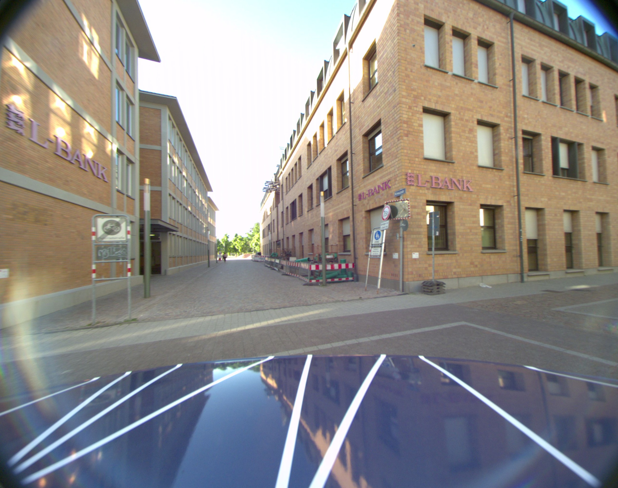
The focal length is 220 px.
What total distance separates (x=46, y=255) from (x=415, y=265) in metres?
11.8

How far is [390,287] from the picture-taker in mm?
8823

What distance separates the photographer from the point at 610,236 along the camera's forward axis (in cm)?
1261

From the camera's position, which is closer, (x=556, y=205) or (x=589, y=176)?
(x=556, y=205)

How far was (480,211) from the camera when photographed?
30.6 feet

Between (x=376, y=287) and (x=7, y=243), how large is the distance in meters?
11.4

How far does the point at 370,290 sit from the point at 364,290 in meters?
0.26

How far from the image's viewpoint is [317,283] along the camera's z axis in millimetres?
10593

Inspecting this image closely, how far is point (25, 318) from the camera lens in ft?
17.8

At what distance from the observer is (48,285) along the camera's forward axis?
6.42m

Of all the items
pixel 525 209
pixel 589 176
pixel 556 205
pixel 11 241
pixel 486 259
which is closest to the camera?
pixel 11 241

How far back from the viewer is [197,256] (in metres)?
29.5

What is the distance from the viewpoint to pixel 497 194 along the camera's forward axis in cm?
968

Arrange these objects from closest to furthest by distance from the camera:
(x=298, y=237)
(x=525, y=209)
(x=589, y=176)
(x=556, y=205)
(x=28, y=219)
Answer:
(x=28, y=219) < (x=525, y=209) < (x=556, y=205) < (x=589, y=176) < (x=298, y=237)

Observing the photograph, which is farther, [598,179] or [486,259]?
[598,179]

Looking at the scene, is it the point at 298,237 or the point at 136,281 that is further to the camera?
the point at 298,237

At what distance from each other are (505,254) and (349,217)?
7165 mm

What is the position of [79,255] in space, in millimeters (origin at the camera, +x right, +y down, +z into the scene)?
(-8183, 334, 7704)

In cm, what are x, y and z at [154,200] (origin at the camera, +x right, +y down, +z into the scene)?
(-1197, -352, 1672)

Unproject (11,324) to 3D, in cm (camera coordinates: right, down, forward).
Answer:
(-700, 182, 508)

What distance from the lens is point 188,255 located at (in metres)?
23.9

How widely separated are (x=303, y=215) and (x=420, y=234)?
13385 mm

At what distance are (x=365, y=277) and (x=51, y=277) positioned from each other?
11.2 metres
